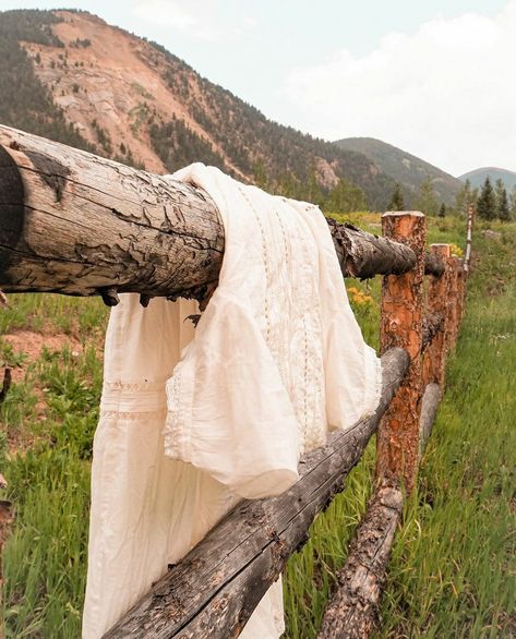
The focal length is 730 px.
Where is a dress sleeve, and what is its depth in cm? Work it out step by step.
Position in the image: (232, 406)
Edge pixels: (215, 292), (254, 497)
Apparent span = √((254 − 215)² + (497 − 292)²) = 209 px
Physical span ≈ 31.9 cm
Distance = focal length × physical span / apparent span = 730 × 31.9 / 209 = 111.4 cm
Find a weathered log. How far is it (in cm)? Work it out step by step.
Position in the image: (411, 340)
Edge pixels: (407, 214), (407, 491)
Apparent span = 491 − 214 = 277 px
Physical span ≈ 111.8 cm
Distance = focal length × physical span / apparent span = 730 × 111.8 / 277 = 294.6 cm
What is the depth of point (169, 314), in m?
1.348
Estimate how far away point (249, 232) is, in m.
1.210
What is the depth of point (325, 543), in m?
2.437
